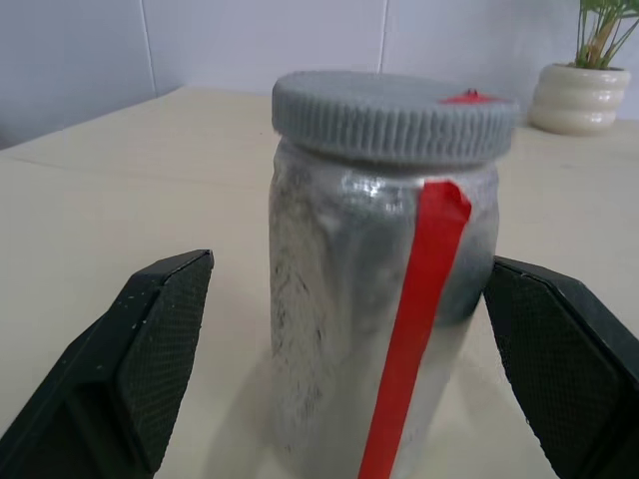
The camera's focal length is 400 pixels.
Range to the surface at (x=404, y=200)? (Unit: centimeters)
about 6.5 cm
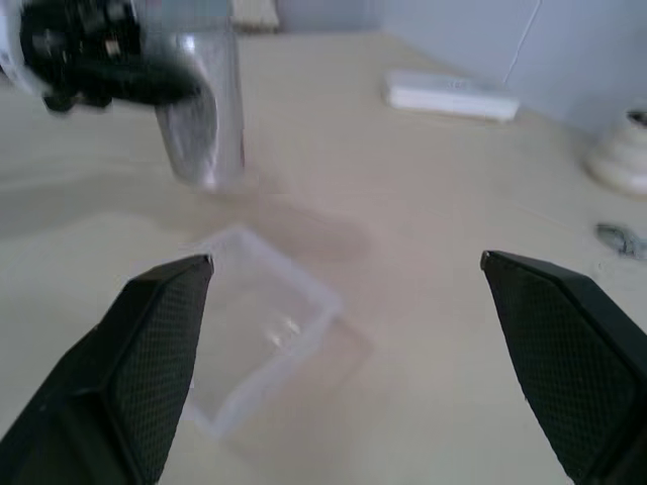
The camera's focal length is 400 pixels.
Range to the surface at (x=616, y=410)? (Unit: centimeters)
about 5.9 cm
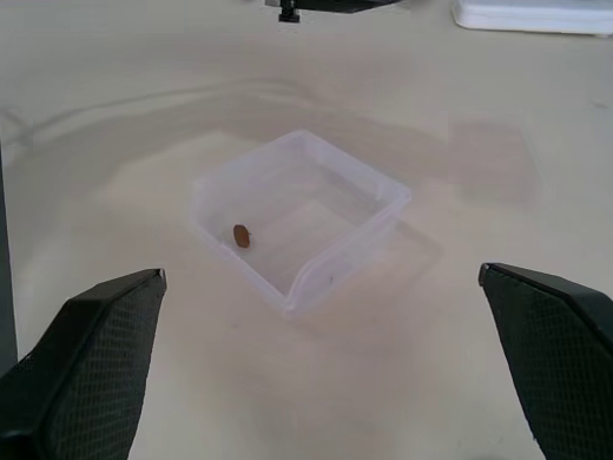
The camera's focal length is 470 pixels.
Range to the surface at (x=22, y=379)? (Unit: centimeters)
about 5.9 cm
